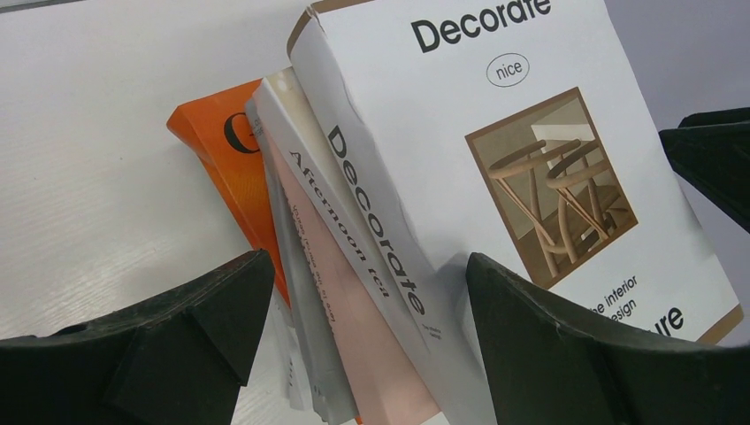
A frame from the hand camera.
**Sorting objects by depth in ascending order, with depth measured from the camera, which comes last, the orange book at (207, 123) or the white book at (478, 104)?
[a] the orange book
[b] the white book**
a

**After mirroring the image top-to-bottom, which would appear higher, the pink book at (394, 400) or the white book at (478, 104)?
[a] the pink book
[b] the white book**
a

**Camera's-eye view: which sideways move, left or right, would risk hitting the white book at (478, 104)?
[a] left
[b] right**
b

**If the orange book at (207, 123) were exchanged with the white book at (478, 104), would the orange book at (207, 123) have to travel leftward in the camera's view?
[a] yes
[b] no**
b

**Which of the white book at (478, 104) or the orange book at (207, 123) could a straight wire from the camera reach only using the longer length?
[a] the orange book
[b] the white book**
a

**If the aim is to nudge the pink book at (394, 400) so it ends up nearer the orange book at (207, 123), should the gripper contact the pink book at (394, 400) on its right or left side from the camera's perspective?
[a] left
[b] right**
b

